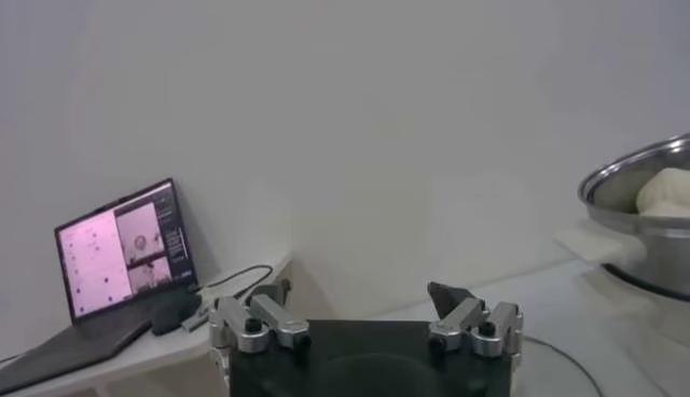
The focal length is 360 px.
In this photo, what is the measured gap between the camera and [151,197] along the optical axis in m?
0.843

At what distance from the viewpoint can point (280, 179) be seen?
2.571 ft

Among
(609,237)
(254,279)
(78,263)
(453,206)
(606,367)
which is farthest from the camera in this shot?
(78,263)

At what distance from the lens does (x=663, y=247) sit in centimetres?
28.6

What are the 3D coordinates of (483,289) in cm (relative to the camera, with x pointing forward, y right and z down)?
(71.7, 28.0, 17.2)

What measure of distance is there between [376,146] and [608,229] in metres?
0.454

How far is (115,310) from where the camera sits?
835 mm

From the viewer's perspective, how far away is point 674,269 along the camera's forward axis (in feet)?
0.940

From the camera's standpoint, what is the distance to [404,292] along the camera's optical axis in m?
0.764

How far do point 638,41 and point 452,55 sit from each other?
0.305 metres

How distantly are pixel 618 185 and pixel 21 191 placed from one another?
4.282ft

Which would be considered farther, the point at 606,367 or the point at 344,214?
the point at 344,214

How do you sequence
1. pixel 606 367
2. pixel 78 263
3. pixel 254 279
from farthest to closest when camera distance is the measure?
pixel 78 263 > pixel 254 279 > pixel 606 367

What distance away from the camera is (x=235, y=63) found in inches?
29.93

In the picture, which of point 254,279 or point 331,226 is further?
point 331,226

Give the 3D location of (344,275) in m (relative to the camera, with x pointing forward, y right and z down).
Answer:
(0.788, -0.001, 0.157)

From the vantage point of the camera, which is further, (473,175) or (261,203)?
(261,203)

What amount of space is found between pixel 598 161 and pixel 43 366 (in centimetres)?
105.3

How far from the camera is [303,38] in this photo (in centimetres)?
71.9

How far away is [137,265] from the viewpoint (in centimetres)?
83.6

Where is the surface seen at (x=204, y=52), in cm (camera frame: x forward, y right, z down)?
(77.2, -30.7, -33.1)

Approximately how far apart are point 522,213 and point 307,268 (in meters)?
0.462

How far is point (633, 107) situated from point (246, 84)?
29.12 inches
